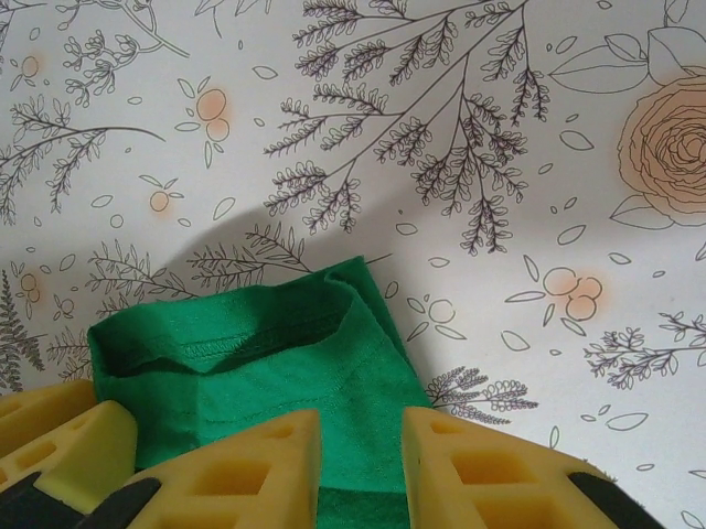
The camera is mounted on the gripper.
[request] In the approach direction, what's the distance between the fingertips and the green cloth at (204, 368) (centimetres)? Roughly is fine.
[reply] 5 cm
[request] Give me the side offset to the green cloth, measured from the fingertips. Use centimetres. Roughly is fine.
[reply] left by 5 cm
